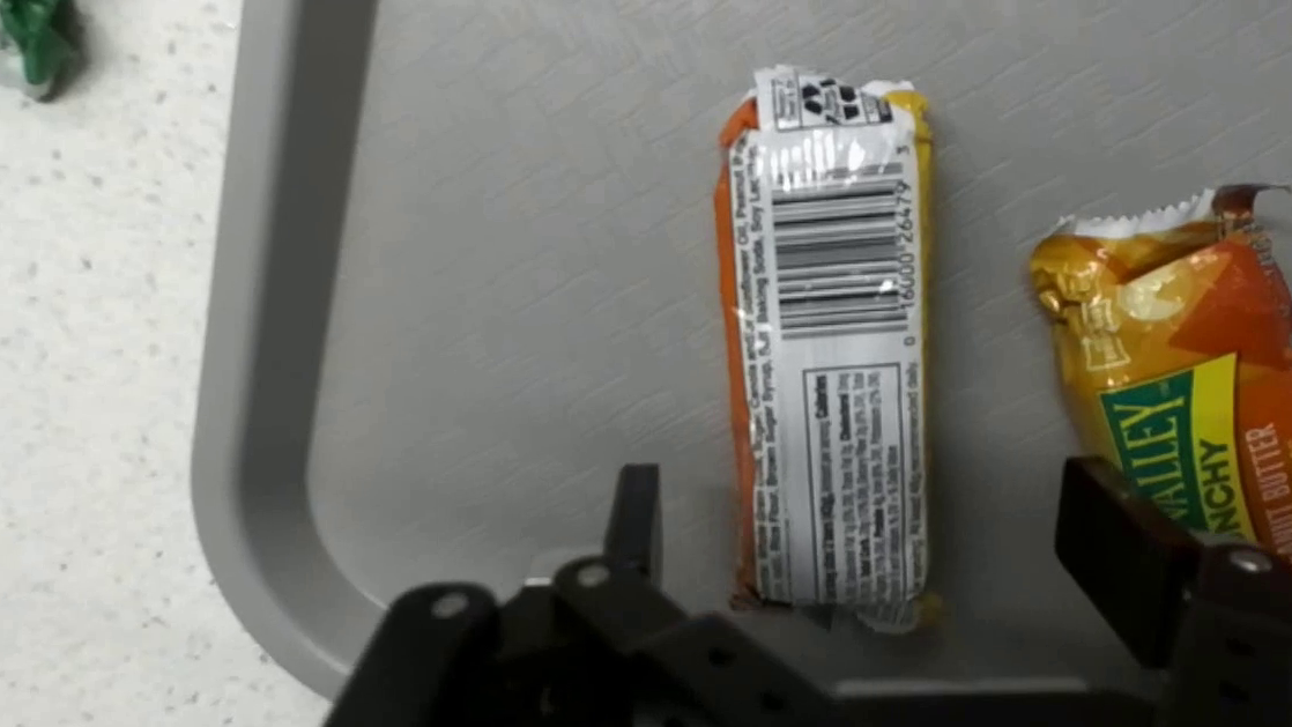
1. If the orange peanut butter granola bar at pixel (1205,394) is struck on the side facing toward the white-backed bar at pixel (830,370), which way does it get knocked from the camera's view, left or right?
right
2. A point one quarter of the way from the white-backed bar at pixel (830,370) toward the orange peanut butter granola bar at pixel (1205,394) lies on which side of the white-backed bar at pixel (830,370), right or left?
right
